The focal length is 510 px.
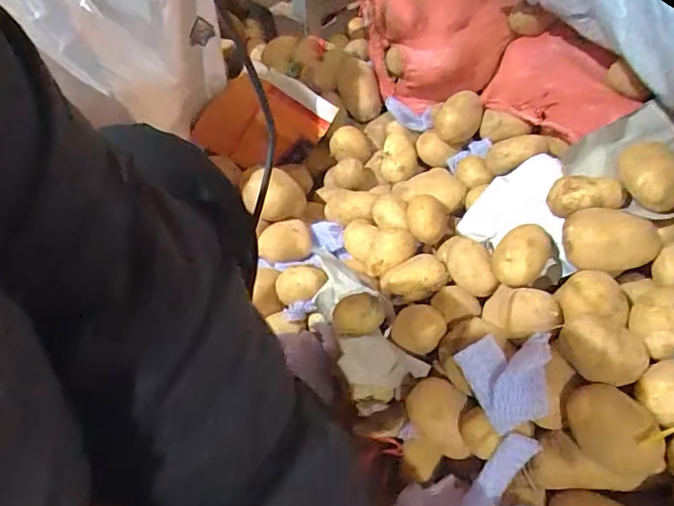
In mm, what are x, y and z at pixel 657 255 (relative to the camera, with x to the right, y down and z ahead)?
(370, 3, 576)

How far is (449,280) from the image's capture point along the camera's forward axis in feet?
2.228

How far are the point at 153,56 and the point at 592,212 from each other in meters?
0.585

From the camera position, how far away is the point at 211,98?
0.889m

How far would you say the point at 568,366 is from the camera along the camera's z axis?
53.1 centimetres

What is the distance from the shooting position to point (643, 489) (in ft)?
1.766

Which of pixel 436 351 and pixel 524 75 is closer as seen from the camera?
pixel 436 351

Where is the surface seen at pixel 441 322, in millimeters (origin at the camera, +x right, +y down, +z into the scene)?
(129, 85, 623)

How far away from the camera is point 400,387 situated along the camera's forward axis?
0.663m

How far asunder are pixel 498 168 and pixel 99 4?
22.77 inches

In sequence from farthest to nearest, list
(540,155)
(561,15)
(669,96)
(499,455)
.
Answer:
(561,15) > (540,155) > (669,96) > (499,455)

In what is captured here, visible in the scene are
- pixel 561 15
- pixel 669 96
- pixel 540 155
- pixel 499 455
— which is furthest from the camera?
pixel 561 15

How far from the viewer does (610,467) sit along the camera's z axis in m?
0.502

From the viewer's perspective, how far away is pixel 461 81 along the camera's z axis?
0.841 meters

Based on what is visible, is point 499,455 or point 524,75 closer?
point 499,455

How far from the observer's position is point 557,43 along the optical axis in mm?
851

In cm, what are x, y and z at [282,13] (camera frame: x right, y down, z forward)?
(-11.8, -51.6, 110.2)

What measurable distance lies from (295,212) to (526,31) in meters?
0.529

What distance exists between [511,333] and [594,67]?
0.492 metres

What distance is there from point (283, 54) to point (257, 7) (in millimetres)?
202

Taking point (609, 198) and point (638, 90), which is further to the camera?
point (638, 90)

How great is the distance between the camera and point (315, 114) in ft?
2.920

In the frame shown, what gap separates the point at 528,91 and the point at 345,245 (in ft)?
1.333
